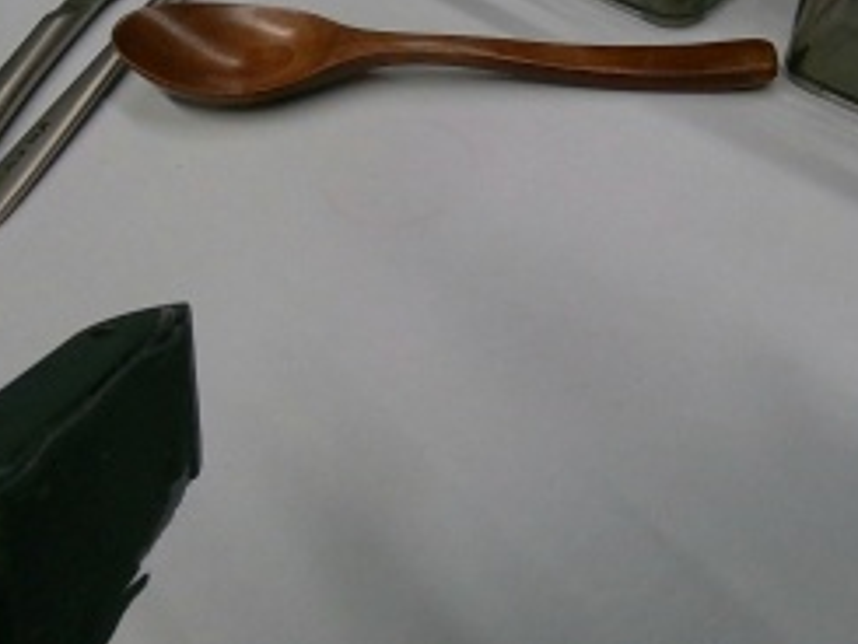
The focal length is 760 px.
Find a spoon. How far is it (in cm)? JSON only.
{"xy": [222, 54], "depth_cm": 20.9}
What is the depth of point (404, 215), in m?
0.183
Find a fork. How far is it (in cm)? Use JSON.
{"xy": [26, 166], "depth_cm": 20.4}
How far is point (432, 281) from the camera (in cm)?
16.9
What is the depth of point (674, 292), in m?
0.161
